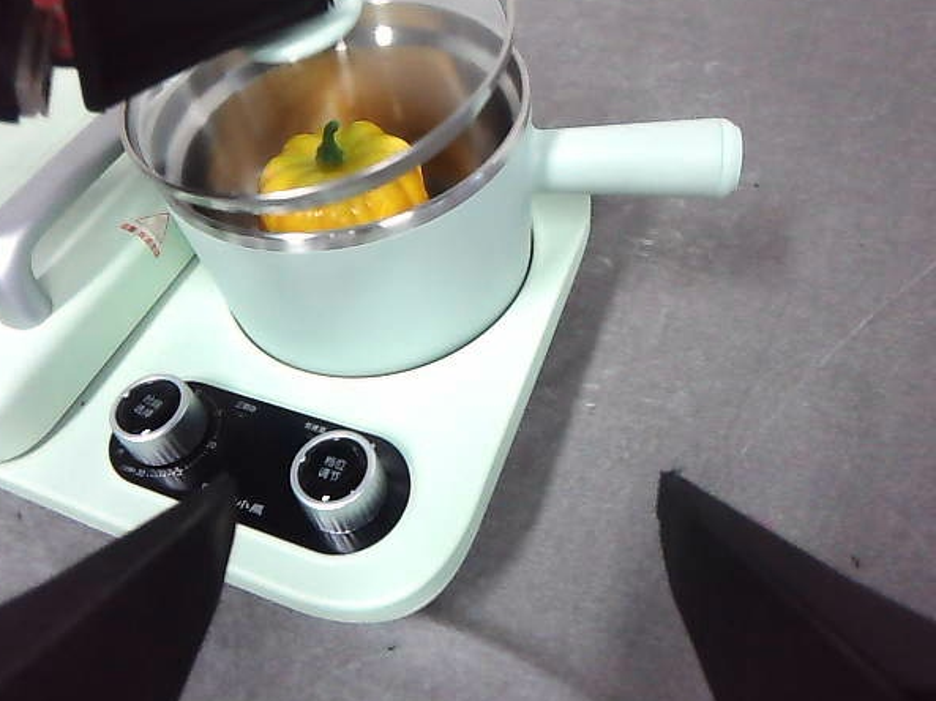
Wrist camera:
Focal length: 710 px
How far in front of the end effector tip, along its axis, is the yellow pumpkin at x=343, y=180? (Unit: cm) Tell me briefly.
About 13.3 cm, forward only.

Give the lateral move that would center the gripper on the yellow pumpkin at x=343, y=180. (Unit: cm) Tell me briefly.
Estimate: 3.4 cm to the left.

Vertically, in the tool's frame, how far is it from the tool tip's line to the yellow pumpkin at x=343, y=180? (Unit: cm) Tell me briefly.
Looks like 3.2 cm up.

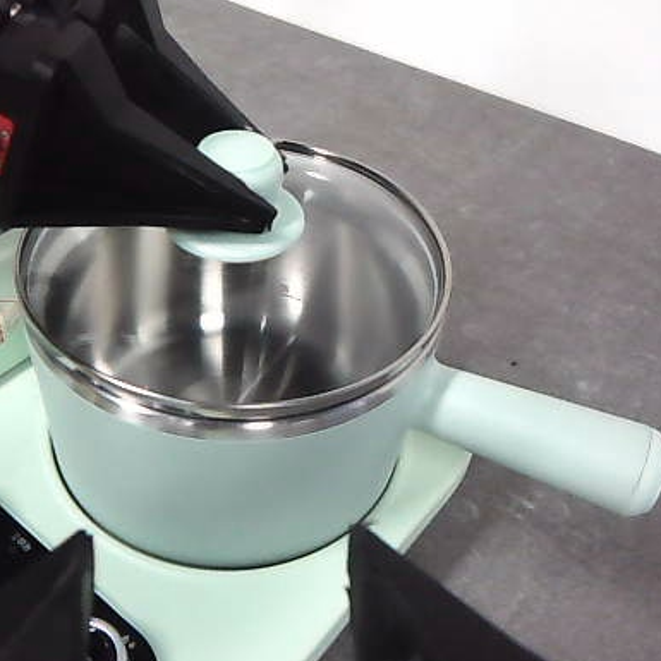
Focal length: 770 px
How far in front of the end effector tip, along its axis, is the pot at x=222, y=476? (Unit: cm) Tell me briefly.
About 11.6 cm, forward only.

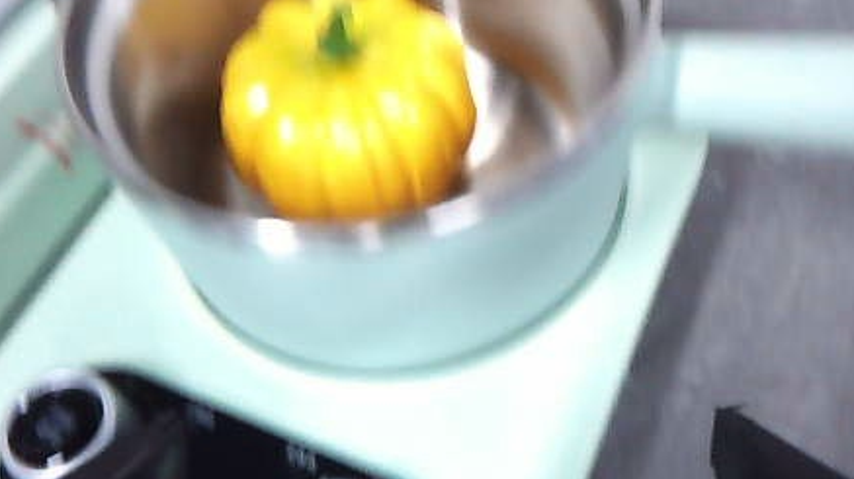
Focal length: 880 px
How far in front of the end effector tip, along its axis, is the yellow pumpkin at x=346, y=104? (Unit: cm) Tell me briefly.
About 14.0 cm, forward only.

